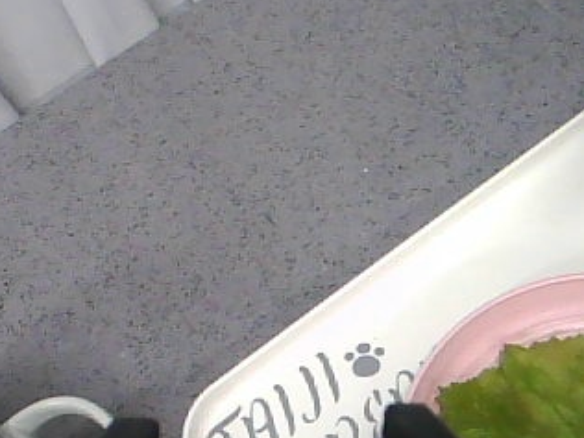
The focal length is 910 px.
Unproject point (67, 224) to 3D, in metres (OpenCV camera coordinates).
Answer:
(-0.145, 0.004, 0.586)

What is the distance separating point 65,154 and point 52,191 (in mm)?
30

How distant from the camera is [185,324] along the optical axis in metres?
0.525

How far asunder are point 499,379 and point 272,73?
0.265 m

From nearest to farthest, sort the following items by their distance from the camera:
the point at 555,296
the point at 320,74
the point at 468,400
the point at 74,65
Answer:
the point at 468,400 → the point at 555,296 → the point at 320,74 → the point at 74,65

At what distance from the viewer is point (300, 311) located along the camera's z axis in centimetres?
51.2

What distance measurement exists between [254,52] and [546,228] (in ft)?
0.780

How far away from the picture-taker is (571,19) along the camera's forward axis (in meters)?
0.576

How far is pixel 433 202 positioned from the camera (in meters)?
0.529

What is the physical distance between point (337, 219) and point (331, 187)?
23 millimetres

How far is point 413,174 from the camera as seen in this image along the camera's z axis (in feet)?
1.780

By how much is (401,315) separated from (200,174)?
0.168 metres

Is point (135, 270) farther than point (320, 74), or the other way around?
point (320, 74)

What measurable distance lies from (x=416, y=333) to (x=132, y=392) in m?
0.162

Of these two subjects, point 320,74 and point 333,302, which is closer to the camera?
point 333,302

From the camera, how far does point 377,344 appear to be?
487 millimetres

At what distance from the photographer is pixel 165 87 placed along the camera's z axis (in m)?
0.629

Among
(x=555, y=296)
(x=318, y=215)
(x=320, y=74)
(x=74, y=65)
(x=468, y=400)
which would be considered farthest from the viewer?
(x=74, y=65)

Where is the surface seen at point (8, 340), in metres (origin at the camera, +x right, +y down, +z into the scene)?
(-0.172, 0.074, 0.549)

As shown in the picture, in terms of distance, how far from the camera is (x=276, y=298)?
0.520m

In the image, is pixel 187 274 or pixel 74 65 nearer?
pixel 187 274

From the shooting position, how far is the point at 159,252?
55.7cm

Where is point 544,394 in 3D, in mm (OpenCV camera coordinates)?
(120, 84, 442)
